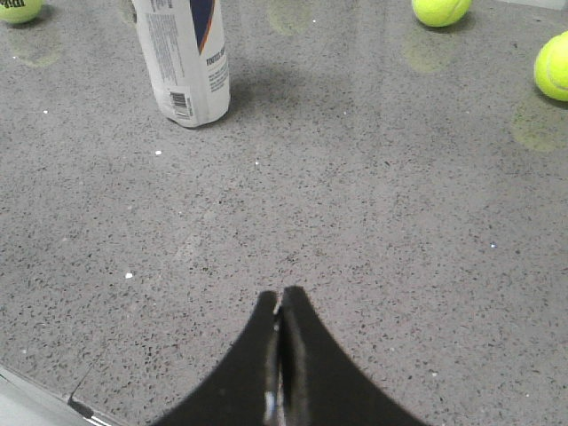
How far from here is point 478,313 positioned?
29.7cm

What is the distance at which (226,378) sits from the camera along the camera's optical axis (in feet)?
0.243

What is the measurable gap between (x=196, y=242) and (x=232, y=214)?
0.039 metres

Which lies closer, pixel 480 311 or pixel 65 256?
pixel 480 311

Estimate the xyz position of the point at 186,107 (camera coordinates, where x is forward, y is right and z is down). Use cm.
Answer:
(41.0, -8.8, -8.9)

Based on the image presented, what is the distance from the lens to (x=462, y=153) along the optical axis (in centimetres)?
39.9

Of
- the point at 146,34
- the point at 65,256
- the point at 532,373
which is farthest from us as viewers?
the point at 146,34

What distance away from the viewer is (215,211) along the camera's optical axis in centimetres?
36.2

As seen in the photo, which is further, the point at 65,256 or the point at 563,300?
the point at 65,256

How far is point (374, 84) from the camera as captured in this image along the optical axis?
47.5cm

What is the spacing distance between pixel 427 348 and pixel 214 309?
0.470 ft

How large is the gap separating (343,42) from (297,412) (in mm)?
518

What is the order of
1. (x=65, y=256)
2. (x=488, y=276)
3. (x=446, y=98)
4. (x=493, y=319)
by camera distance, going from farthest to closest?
(x=446, y=98) > (x=65, y=256) > (x=488, y=276) > (x=493, y=319)

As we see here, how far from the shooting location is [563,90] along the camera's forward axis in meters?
0.422

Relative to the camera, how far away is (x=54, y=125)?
0.442 metres

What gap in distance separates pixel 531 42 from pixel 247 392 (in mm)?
586

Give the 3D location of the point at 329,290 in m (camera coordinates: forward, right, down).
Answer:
(0.311, 0.035, 0.063)

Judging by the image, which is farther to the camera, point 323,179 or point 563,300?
point 323,179

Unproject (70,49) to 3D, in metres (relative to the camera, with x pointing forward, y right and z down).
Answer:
(0.539, -0.257, -0.188)

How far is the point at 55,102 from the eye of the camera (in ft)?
1.536

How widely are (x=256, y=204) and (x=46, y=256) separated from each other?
16.7cm

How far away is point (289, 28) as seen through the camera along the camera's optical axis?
558mm

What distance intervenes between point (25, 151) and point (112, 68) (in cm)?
14.7
